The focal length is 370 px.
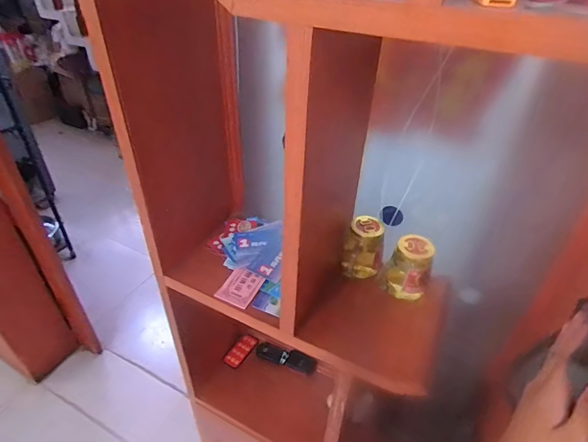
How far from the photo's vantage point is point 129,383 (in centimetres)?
197.2

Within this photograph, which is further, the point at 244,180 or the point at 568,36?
the point at 244,180

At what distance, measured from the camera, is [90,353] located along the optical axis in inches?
74.38

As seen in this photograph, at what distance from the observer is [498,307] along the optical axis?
524 millimetres

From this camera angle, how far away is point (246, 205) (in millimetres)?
697

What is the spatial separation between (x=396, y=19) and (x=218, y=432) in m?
1.00

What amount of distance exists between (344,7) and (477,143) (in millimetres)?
318

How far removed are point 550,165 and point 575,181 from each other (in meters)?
0.03

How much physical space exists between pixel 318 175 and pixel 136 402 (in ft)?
6.58

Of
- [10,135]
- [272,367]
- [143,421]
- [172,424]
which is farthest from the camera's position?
[10,135]

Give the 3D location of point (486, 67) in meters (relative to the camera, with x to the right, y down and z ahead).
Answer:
(0.223, -0.178, 0.426)

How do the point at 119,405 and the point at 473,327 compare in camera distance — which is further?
the point at 119,405

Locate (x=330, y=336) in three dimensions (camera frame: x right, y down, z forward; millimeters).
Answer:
(50, 157, 498)

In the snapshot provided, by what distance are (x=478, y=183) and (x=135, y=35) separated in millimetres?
472

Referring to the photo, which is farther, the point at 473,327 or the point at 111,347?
the point at 111,347

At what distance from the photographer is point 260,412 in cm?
90.8

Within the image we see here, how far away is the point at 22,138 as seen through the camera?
2208mm

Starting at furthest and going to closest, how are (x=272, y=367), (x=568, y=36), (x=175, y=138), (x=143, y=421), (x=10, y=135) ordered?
(x=10, y=135), (x=143, y=421), (x=272, y=367), (x=175, y=138), (x=568, y=36)

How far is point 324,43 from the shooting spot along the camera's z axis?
396 millimetres

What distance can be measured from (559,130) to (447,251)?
21.6 cm

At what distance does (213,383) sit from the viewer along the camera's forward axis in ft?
2.85

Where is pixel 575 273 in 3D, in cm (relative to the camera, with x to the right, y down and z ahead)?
(34.7, 6.5, 45.3)

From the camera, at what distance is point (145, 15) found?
16.27 inches
